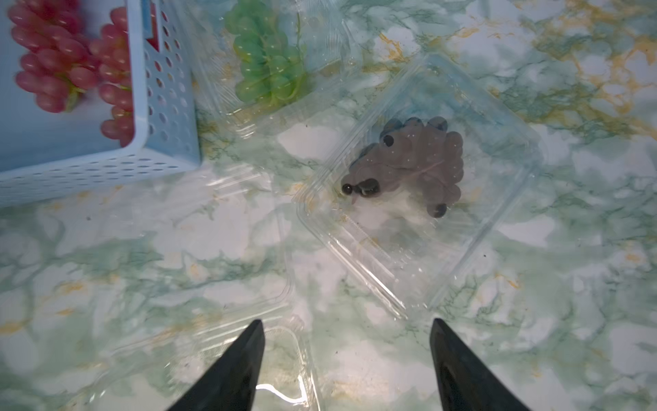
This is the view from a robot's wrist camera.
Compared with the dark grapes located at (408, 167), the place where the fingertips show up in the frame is lower.
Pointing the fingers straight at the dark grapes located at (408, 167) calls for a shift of 0.056 m to the right and 0.024 m up.
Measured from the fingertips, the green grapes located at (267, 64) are 0.231 m away.
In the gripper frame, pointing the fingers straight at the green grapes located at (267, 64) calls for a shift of 0.075 m to the left and 0.100 m up.
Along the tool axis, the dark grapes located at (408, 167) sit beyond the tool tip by 0.126 m.
